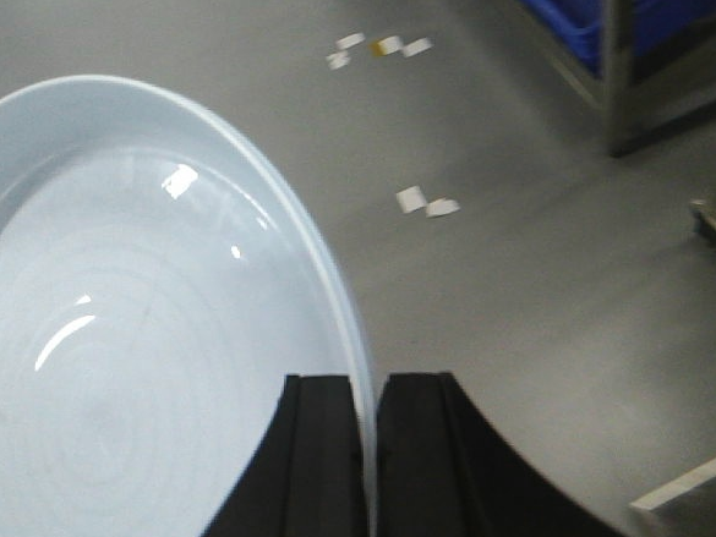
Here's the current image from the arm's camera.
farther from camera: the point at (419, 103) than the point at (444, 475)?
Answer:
yes
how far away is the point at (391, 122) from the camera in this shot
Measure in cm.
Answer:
170
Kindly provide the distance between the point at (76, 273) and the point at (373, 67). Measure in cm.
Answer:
174
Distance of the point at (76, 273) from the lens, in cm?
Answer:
26
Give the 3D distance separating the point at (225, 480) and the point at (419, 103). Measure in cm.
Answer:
161
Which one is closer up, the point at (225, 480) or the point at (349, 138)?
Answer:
point at (225, 480)
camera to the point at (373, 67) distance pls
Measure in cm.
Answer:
188
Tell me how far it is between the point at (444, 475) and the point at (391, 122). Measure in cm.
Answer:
167
